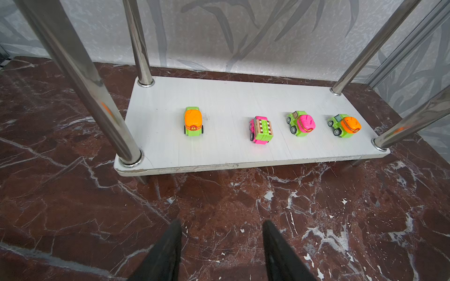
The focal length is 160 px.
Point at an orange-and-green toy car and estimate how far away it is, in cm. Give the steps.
Pixel: (193, 114)
Endpoints: (184, 121), (202, 121)
Size in pixels = 202 − 184 = 18 px
True size ≈ 2.5 cm
Distance from the camera = focal length × true size / size in pixels = 160 × 2.5 / 18 = 22.2 cm
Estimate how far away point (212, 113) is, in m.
0.293
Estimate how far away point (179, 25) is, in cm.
42.0
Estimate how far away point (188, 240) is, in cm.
23.1
